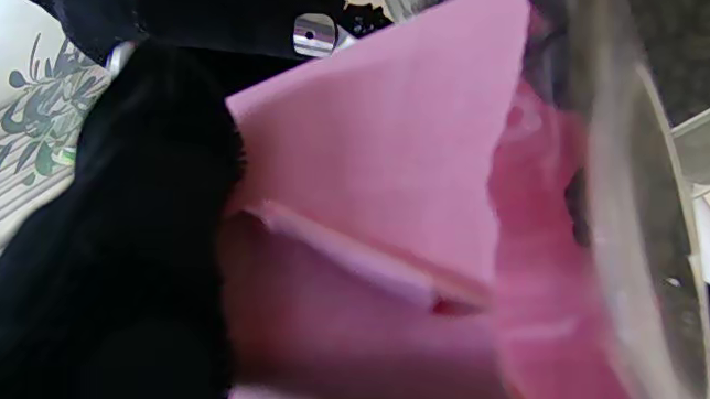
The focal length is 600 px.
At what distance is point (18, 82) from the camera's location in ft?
2.651

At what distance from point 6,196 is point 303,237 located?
748mm

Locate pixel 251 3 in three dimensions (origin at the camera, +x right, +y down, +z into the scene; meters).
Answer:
(-0.035, -0.067, 0.216)

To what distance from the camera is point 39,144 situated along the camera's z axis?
28.87 inches

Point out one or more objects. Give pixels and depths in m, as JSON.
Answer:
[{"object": "pink jar", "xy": [430, 278], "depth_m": 0.072}]

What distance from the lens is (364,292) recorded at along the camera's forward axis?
7.4cm

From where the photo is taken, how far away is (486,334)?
6.9cm

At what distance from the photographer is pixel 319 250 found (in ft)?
0.254

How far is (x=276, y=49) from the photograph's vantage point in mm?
220

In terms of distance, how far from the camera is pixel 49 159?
713mm

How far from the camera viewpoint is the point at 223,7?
0.706 feet

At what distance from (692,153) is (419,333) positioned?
0.403ft

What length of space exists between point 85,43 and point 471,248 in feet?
0.686

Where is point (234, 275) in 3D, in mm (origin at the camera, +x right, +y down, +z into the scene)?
(-16, 10, 81)

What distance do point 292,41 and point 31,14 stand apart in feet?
2.596
